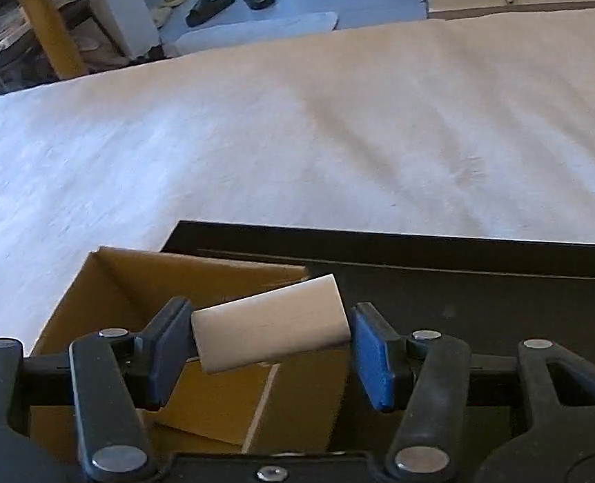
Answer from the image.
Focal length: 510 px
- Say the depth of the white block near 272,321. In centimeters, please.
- 12.5 cm.
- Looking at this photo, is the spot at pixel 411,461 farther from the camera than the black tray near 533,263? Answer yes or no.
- No.
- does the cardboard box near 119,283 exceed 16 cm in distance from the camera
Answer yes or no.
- Yes.
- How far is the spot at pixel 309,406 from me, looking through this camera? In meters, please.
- 0.242 m.
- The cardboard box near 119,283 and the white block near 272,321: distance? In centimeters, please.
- 22.2 cm.
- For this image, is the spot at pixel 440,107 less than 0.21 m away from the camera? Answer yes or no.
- No.
